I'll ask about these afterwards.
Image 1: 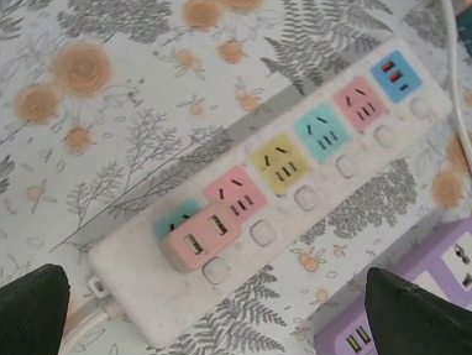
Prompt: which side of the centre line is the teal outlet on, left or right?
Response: right

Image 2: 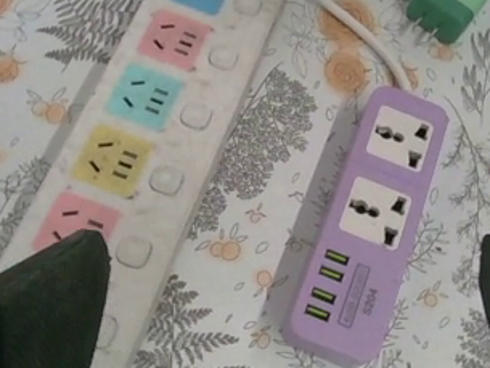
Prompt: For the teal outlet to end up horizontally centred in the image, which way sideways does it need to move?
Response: right

